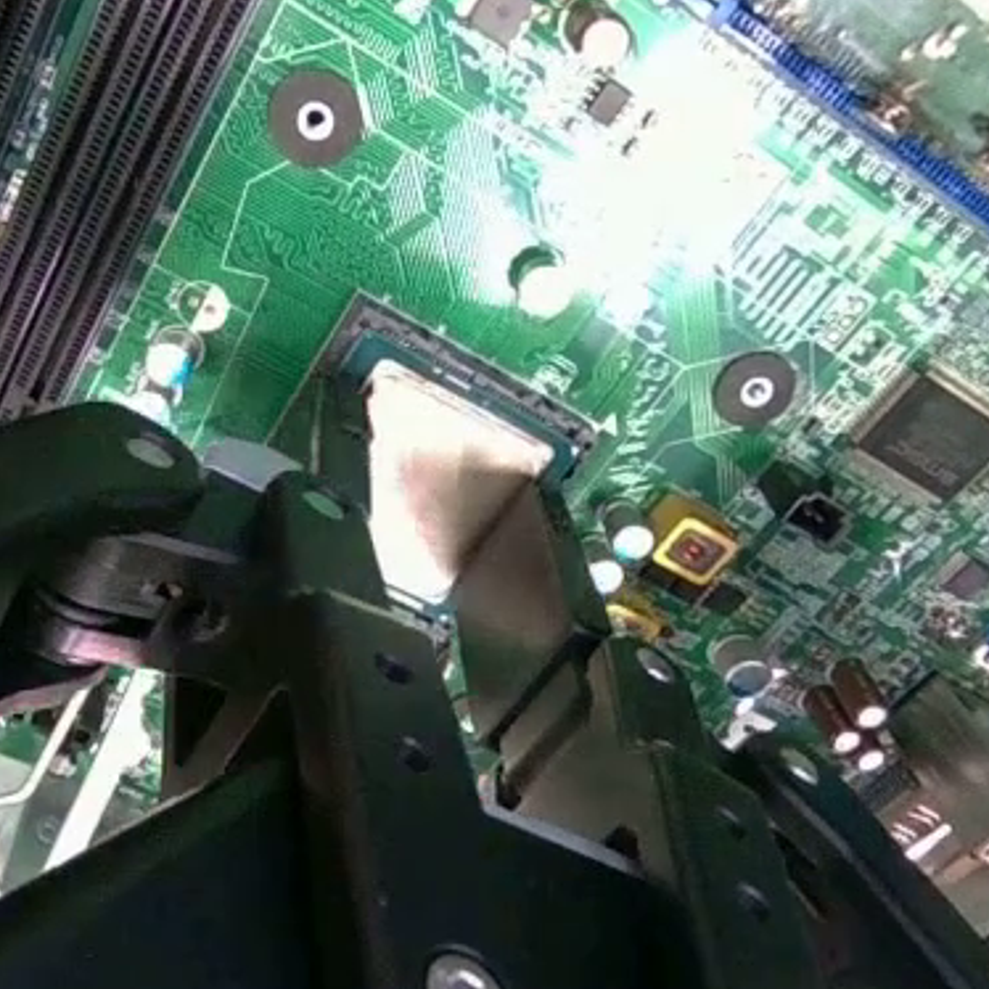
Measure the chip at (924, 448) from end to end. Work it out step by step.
Actual size ~ 1.6 cm
Opposite edges: (899, 482), (967, 391)
Apparent size = sqrt((967 - 899)**2 + (482 - 391)**2) = 114 px
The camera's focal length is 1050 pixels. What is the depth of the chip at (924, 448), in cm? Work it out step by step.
Distance = focal length * actual size / apparent size = 1050 * 1.6 / 114 = 14.7 cm
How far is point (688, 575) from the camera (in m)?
0.164
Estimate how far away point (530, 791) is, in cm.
12.1
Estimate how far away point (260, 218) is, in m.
0.140
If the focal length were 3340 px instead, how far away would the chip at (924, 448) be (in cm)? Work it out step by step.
Distance = focal length * actual size / apparent size = 3340 * 1.6 / 114 = 46.9 cm
